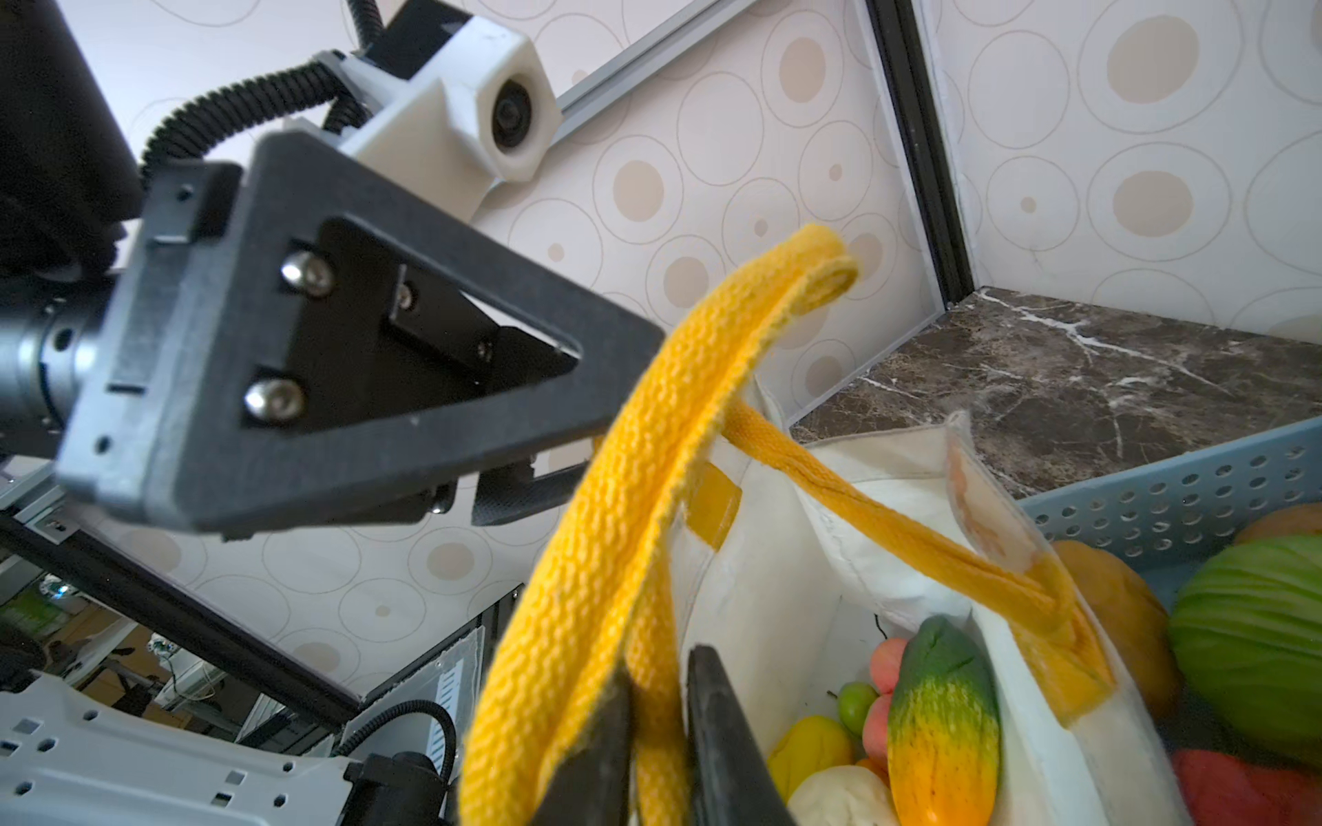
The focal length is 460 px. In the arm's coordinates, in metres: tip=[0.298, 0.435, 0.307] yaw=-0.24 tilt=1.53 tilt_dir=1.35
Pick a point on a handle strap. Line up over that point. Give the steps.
Handle strap: pixel (715, 400)
Going straight down, the gripper lands at: (655, 672)
Error right in the picture ≈ 0.035 m
Error up in the picture ≈ 0.009 m
Picture right, in the arm's axes = (cos(yaw), sin(yaw)) = (cos(-0.24), sin(-0.24)) = (0.971, -0.238)
Picture up, in the arm's axes = (-sin(yaw), cos(yaw)) = (0.238, 0.971)
Move = error right × picture right + error up × picture up = 0.035 × (0.971, -0.238) + 0.009 × (0.238, 0.971) = (0.036, 0.000) m
New position = tip + move = (0.298, 0.435) + (0.036, 0.000) = (0.334, 0.435) m
Length of the move = √(0.036² + 0.000²) = 0.036 m
Lined up to begin with (within 0.02 m)? 0.036 ≥ 0.02, so no
